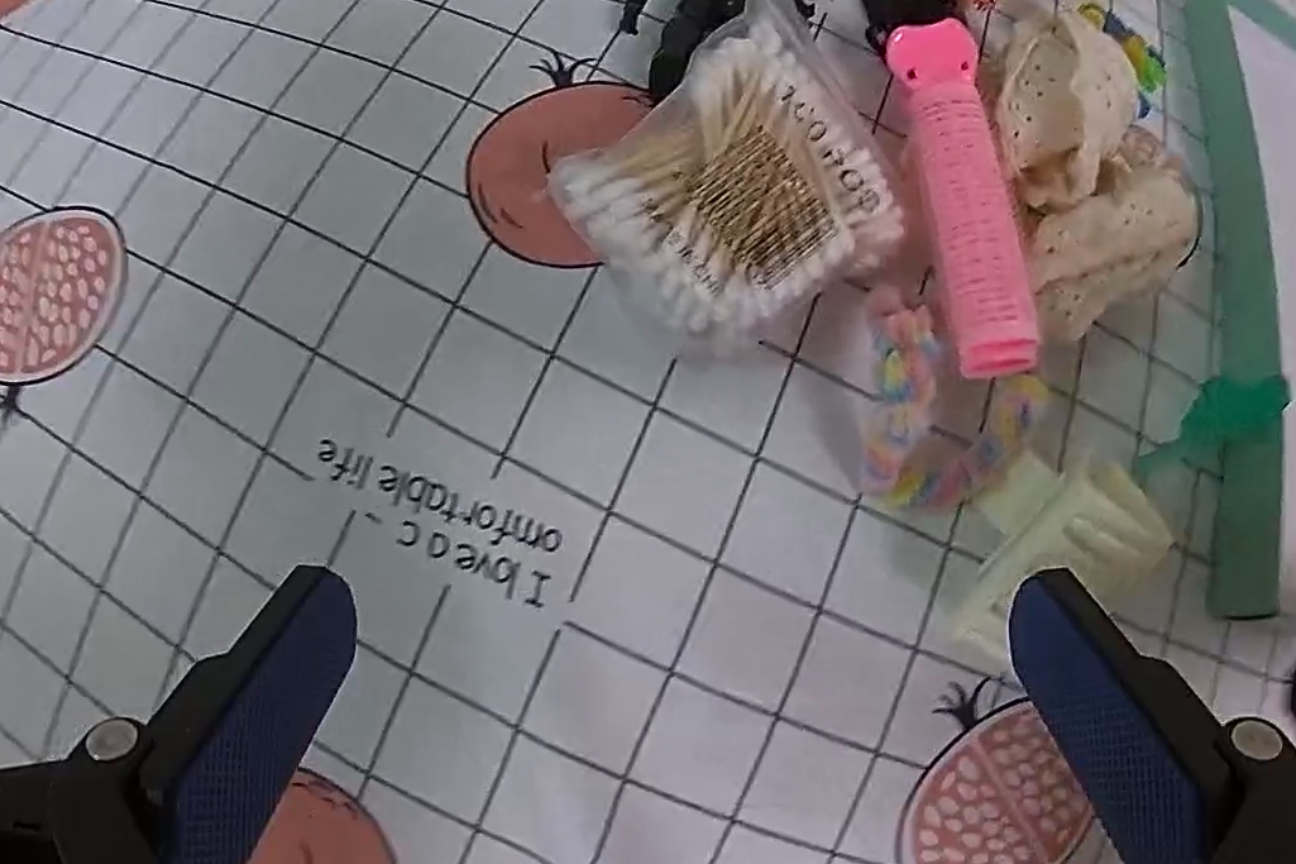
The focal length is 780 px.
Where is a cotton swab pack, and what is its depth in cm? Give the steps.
Position in the image: (747, 192)
Edge pixels: (670, 95), (798, 306)
Apparent size = √((798 - 670)² + (306 - 95)²) = 247 px
Actual size ≈ 6.1 cm
Depth = focal length × actual size / apparent size = 780 × 6.1 / 247 = 19.3 cm
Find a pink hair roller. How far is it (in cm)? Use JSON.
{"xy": [980, 256], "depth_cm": 18.0}
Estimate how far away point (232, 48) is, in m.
0.215
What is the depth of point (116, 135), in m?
0.199
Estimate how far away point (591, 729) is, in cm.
16.9
